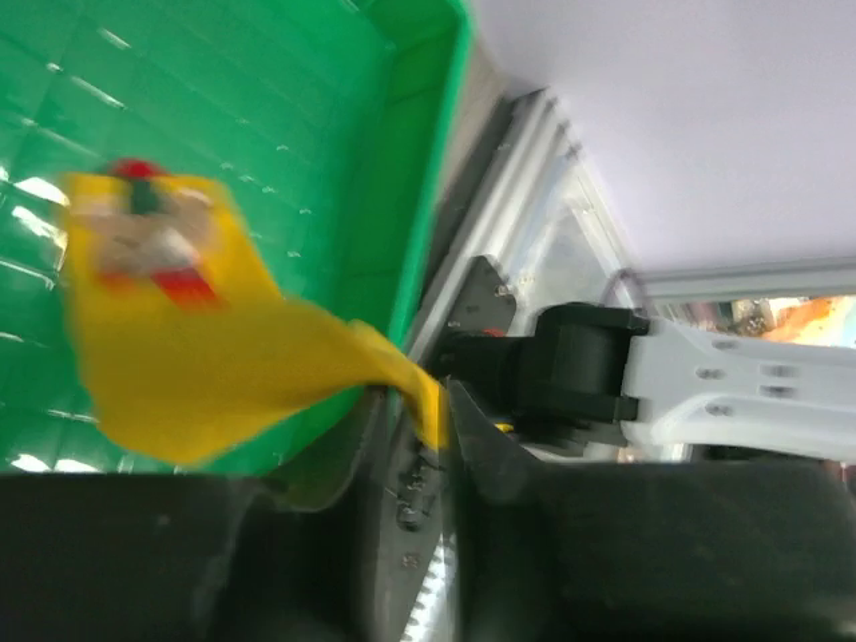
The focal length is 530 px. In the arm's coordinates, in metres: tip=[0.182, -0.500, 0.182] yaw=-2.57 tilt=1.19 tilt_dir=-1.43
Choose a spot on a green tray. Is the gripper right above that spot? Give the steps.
Green tray: pixel (313, 103)
Going straight down, the gripper lands at: (184, 387)
Offset right in the image ≈ 0.065 m
Offset up in the image ≈ 0.172 m
Image right, in the arm's axes = (cos(yaw), sin(yaw)) = (cos(-2.57), sin(-2.57)) = (-0.841, -0.541)
Image up, in the arm's axes = (-sin(yaw), cos(yaw)) = (0.541, -0.841)
Move = offset right × image right + offset up × image up = 0.065 × (-0.841, -0.541) + 0.172 × (0.541, -0.841) = (0.038, -0.180) m
Target = tip + move = (0.182, -0.500) + (0.038, -0.180) = (0.220, -0.680) m
Length of the move = √(0.038² + (-0.180)²) = 0.184 m
Lined up (within 0.02 m)? 0.184 ≥ 0.02, so no
